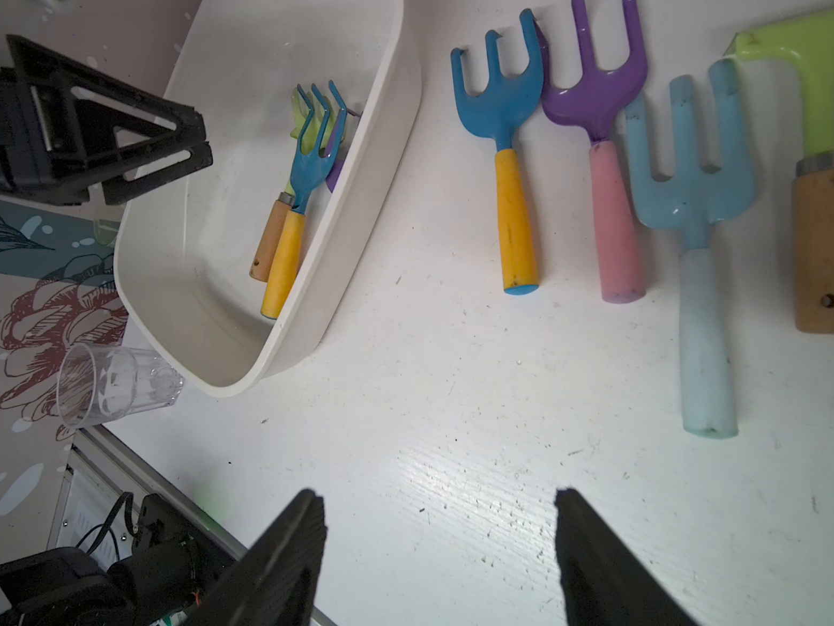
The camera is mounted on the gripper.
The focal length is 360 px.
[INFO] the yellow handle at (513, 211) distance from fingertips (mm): 211
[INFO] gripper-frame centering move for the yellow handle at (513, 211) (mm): right 58, up 25
